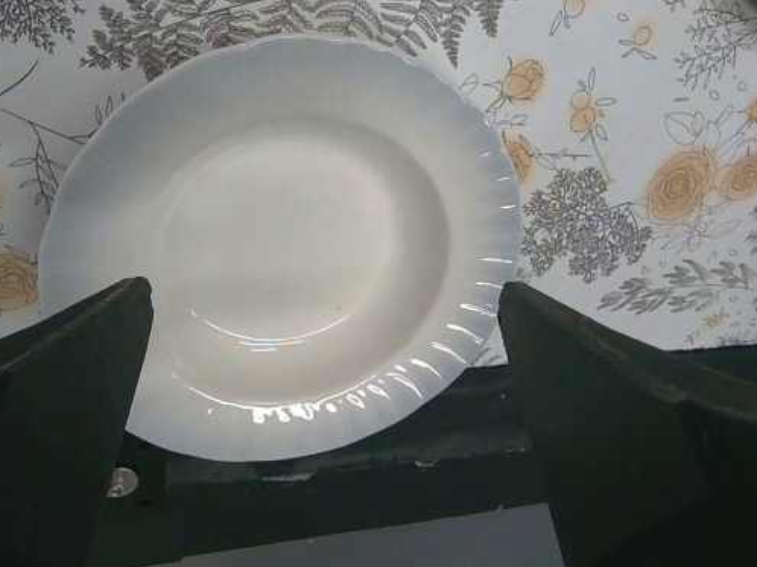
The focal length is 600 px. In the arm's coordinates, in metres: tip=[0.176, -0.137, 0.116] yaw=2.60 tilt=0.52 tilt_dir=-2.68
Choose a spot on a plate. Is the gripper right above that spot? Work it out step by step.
Plate: at (309, 198)
Where the gripper would land: (258, 171)
Error right in the picture ≈ 0.021 m
Error up in the picture ≈ -0.013 m
Picture right, in the arm's axes = (cos(yaw), sin(yaw)) = (cos(2.60), sin(2.60)) = (-0.857, 0.516)
Picture up, in the arm's axes = (-sin(yaw), cos(yaw)) = (-0.516, -0.857)
Move = error right × picture right + error up × picture up = 0.021 × (-0.857, 0.516) + (-0.013) × (-0.516, -0.857) = (-0.011, 0.022) m
New position = tip + move = (0.176, -0.137) + (-0.011, 0.022) = (0.165, -0.115) m
Distance to move = √((-0.011)² + 0.022²) = 0.025 m
Lined up (within 0.02 m)? 0.025 ≥ 0.02, so no
